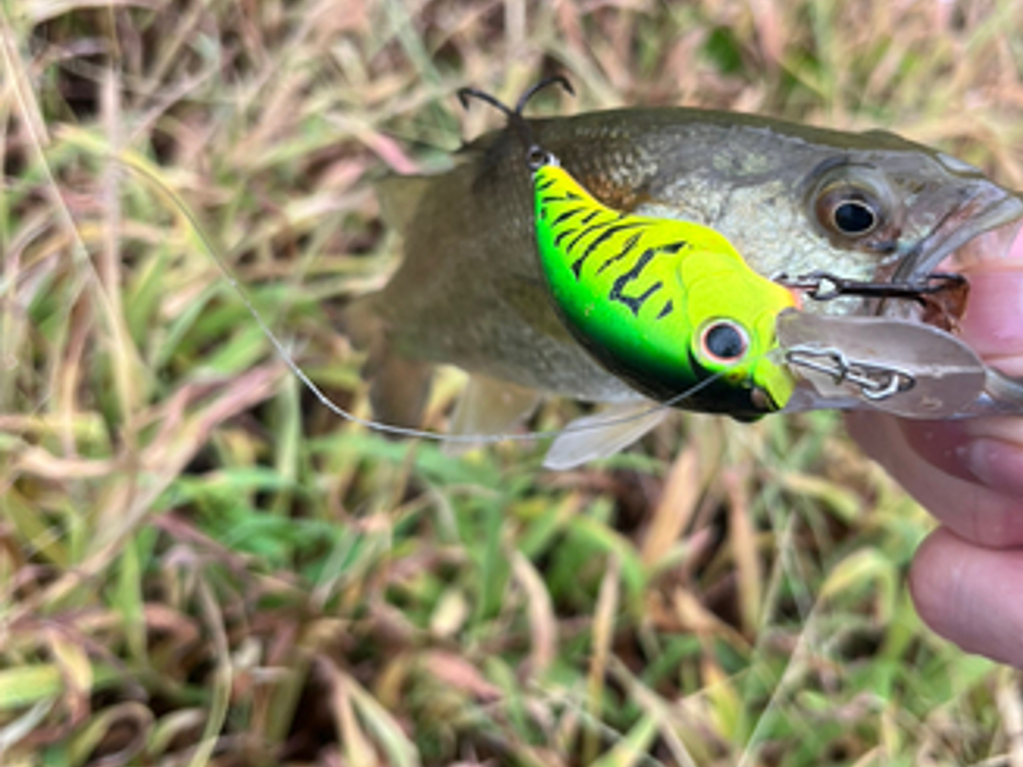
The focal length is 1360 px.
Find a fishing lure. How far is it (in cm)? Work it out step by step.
Position in the image: (655, 292)
Opposite edges: (461, 101), (777, 408)
Apparent span = √((777 - 461)² + (408 - 101)²) = 441 px
Physical span ≈ 5.4 cm
Depth = focal length × physical span / apparent span = 1360 × 5.4 / 441 = 16.7 cm
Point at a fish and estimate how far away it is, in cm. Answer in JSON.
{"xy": [649, 176], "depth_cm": 20.2}
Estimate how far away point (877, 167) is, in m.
0.199
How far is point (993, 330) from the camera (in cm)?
21.5
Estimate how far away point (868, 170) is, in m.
0.199
